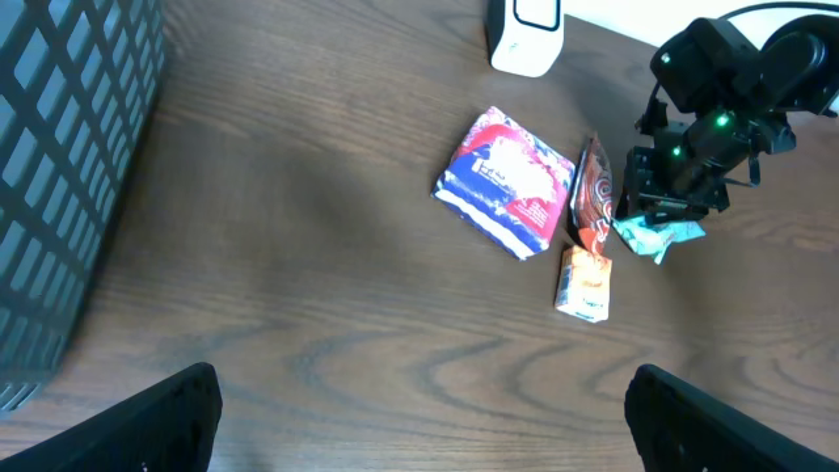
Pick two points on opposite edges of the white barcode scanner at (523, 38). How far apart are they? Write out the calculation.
Real size: about 9.5 cm
Edge pixels: (488, 38), (563, 38)
Size in the image = 563 - 488 = 75 px
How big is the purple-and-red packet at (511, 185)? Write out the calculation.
Real size: about 13.7 cm
Edge pixels: (458, 147), (557, 219)
Size in the image = sqrt((557 - 458)^2 + (219 - 147)^2) = 122 px
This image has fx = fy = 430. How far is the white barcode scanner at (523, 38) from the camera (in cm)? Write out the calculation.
Depth = focal length * real size / size in the image = 430 * 9.5 / 75 = 54.5 cm
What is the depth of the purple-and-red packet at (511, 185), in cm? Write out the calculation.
Depth = focal length * real size / size in the image = 430 * 13.7 / 122 = 48.3 cm
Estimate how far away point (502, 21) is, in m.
0.530
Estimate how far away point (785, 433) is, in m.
0.550
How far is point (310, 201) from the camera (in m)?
0.423
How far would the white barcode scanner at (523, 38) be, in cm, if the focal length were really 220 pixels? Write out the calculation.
Depth = focal length * real size / size in the image = 220 * 9.5 / 75 = 27.9 cm
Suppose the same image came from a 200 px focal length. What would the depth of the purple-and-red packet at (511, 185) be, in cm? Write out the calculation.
Depth = focal length * real size / size in the image = 200 * 13.7 / 122 = 22.5 cm
